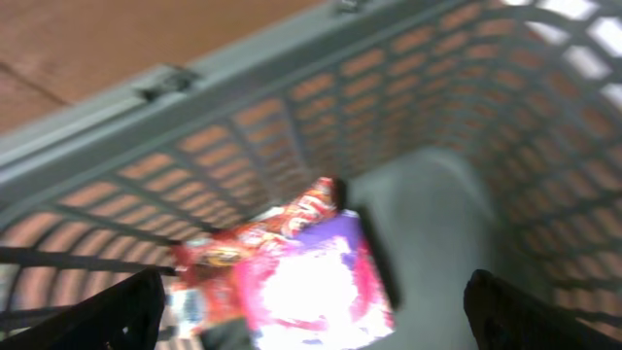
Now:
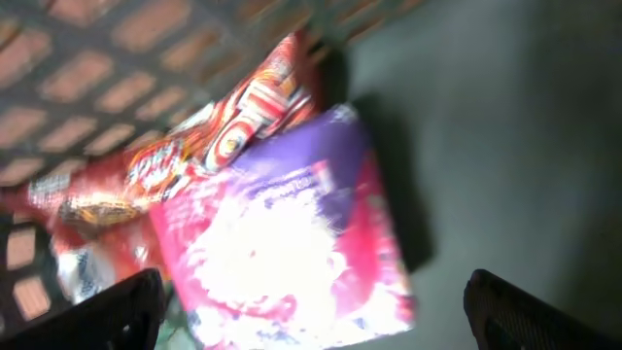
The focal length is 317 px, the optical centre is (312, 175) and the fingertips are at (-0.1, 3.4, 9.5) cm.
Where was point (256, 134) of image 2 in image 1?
[311, 221]
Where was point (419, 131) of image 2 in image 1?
[386, 224]
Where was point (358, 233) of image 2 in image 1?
[362, 275]
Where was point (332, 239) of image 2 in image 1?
[350, 277]
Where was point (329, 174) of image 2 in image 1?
[345, 243]
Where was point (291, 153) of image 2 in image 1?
[326, 232]
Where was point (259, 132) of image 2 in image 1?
[312, 220]
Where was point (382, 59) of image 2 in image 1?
[365, 189]
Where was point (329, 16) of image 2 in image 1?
[342, 169]
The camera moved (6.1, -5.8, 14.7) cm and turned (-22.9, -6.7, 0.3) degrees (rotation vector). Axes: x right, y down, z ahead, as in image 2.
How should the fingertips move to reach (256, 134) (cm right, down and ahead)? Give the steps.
Same point in image 1: (311, 221)
Lens distortion: small
Without the rotation = (311, 221) rotated by (22.9, 6.7, -0.3) degrees = (349, 92)
Parallax in x = 349 - 256 = 93 px
Pixels from centre = 349 - 312 = 37 px
Depth = (focal length · move right - pixels from centre · move ahead) / parallax = (317 · 6.1 - 37 · 14.7) / 93 = (1933.7 - 543.9) / 93 = 1389.8 / 93 = 14.9 cm
Right of the camera = (x - centre x) · depth / focal length = (256 - 312) · 14.9 / 317 = -2.6 cm
Down from the camera = (y - centre y) · depth / focal length = (134 - 175) · 14.9 / 317 = -1.9 cm
Offset = (right, down, depth) - fingertips = (-2.6, -1.9, 14.9) - (-0.1, 3.4, 9.5) = (-2.5, -5.3, 5.4) cm
If I closed now, would that point be between the fingertips? no
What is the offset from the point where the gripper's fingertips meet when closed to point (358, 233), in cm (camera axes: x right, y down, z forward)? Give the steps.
Same point in image 1: (362, 275)
Lens distortion: small
Without the rotation = (362, 275) rotated by (22.9, 6.7, -0.3) degrees = (399, 145)
Parallax in y = 145 - 233 = -88 px
Pixels from centre = 145 - 175 = -30 px
Depth = (focal length · move down - pixels from centre · move ahead) / parallax = (317 · (-5.8) - (-30) · 14.7) / (-88) = (-1838.6 - (-441)) / (-88) = -1397.6 / (-88) = 15.9 cm
Right of the camera = (x - centre x) · depth / focal length = (358 - 312) · 15.9 / 317 = 2.3 cm
Down from the camera = (y - centre y) · depth / focal length = (233 - 175) · 15.9 / 317 = 2.9 cm
Offset = (right, down, depth) - fingertips = (2.3, 2.9, 15.9) - (-0.1, 3.4, 9.5) = (2.4, -0.5, 6.4) cm
If I closed now, would that point be between the fingertips? no
